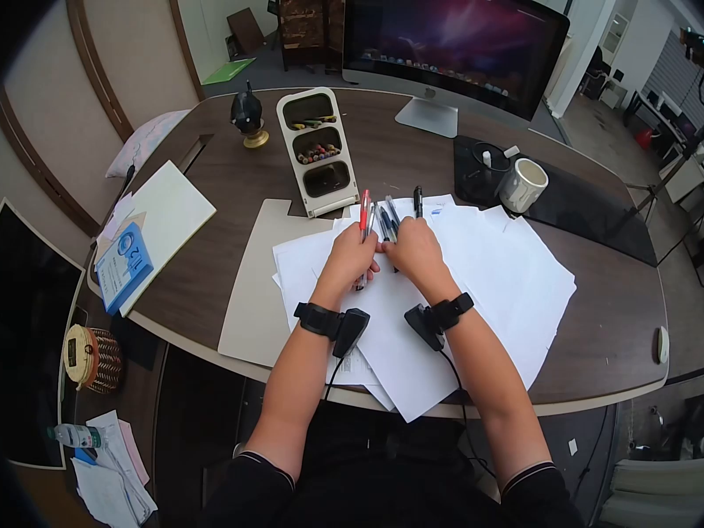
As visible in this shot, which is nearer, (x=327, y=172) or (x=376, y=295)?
(x=376, y=295)

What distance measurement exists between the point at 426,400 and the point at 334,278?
22.5cm

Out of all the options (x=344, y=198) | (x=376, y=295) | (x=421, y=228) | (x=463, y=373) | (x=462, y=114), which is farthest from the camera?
(x=462, y=114)

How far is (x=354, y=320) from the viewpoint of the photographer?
1.157 ft

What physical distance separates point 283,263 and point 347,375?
0.217m

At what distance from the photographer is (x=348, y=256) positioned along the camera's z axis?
0.367m

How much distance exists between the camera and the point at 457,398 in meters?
0.364

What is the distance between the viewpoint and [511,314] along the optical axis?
40.4cm

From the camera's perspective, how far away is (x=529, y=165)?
463 mm

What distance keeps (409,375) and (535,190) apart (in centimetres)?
43.2

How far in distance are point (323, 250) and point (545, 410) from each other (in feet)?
1.850

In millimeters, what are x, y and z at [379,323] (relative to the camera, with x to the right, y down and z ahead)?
(42, 93, 411)

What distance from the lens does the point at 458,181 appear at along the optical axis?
549mm

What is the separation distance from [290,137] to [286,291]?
10.31 inches

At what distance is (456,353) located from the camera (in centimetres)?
31.6

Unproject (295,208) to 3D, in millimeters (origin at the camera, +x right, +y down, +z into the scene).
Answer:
(-114, -111, 527)

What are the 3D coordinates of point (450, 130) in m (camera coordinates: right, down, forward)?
(0.261, -0.368, 0.636)

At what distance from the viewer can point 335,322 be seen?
1.188ft

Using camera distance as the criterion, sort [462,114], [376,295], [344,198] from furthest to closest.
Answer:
[462,114] > [344,198] > [376,295]

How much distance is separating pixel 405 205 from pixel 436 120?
34.9 centimetres

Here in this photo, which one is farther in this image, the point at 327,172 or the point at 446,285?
the point at 327,172

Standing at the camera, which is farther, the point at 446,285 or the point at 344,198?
the point at 344,198

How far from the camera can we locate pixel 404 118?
65.7 cm
